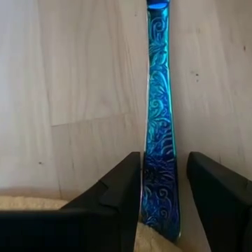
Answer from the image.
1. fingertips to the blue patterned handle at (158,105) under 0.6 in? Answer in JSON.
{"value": false}
